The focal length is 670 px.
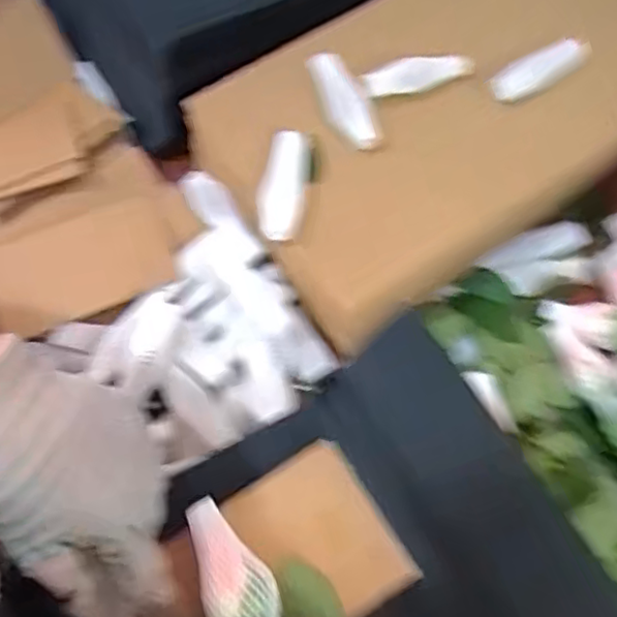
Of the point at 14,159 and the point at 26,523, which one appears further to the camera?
the point at 14,159

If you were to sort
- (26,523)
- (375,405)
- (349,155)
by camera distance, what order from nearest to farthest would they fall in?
1. (26,523)
2. (375,405)
3. (349,155)

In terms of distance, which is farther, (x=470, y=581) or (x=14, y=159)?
(x=14, y=159)

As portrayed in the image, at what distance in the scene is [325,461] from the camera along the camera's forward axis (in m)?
0.36

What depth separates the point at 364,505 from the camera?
357 mm

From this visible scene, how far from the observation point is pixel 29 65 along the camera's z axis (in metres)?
0.56

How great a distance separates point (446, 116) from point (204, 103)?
7.31 inches

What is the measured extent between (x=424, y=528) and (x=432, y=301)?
0.720 feet

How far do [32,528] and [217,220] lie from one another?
0.986ft

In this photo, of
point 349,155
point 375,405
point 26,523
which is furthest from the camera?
point 349,155

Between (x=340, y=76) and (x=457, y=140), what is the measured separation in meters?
0.10

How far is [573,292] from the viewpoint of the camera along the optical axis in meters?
0.55

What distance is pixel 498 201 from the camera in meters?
0.53

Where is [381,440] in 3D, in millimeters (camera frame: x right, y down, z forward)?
(36, 66, 345)

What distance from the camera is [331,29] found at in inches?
21.04

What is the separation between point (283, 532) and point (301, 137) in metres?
0.27

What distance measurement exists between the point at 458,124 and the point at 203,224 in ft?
0.69

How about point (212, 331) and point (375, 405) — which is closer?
point (375, 405)

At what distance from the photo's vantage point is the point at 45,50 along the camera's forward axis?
555mm

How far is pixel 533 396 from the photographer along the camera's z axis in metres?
0.50

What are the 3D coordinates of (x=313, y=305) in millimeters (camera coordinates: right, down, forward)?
(3, -3, 524)

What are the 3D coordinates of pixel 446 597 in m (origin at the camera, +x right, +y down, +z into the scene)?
(0.069, 0.145, 0.350)

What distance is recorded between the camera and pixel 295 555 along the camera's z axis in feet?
1.16
